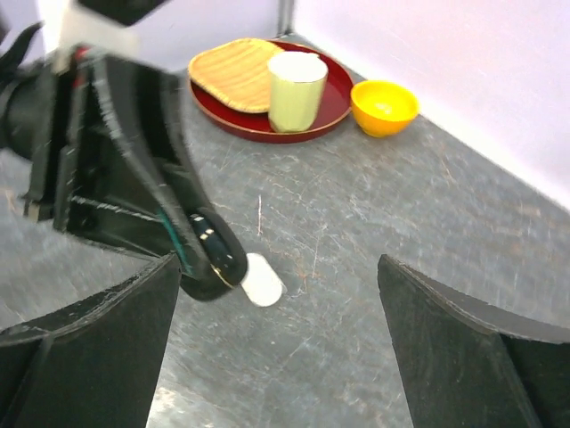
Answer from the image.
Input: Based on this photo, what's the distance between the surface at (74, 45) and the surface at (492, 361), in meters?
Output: ~0.216 meters.
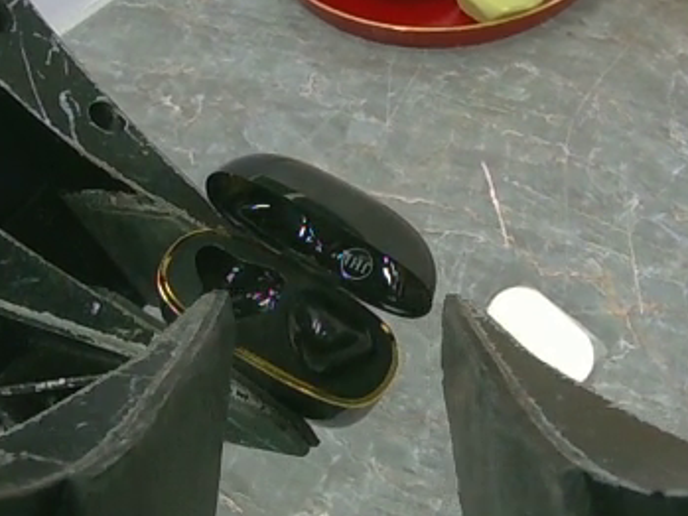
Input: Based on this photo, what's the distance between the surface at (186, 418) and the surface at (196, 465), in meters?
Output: ~0.011 meters.
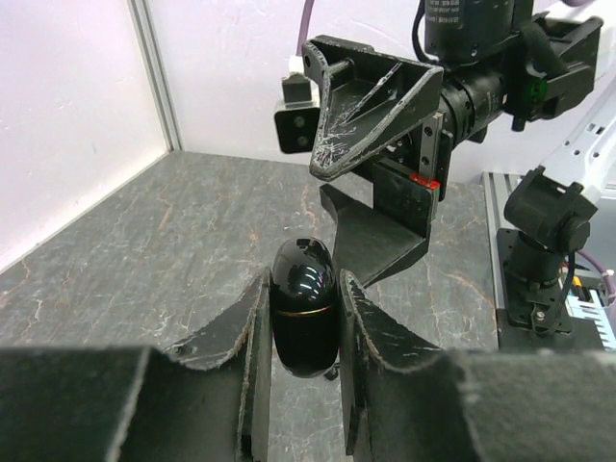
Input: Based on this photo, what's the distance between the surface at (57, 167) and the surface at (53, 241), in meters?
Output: ~0.136 meters.
